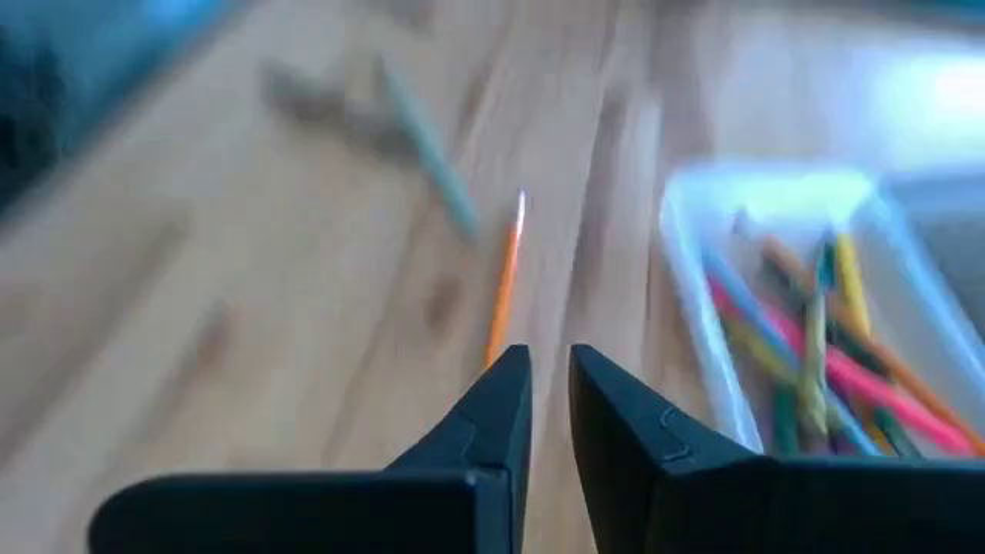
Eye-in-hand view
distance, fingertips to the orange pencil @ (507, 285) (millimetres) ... 169
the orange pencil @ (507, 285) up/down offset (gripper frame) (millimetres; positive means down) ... 45
